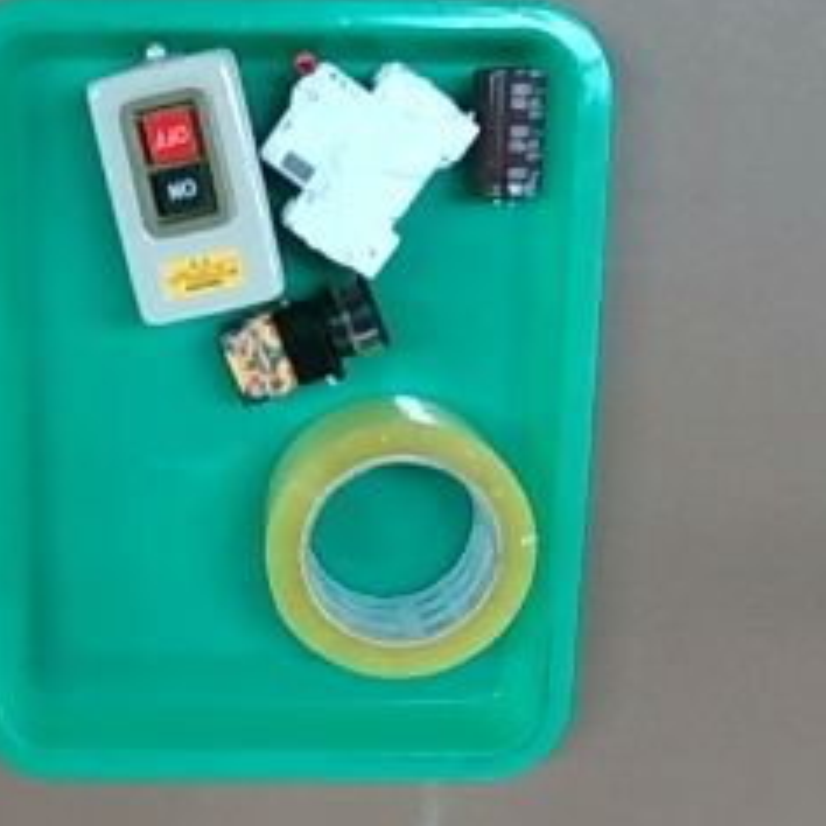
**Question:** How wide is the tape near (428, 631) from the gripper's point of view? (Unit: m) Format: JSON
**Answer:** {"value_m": 0.110}

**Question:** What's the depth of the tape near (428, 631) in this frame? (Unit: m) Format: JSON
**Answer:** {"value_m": 0.574}

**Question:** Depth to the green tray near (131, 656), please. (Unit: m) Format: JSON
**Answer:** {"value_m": 0.616}

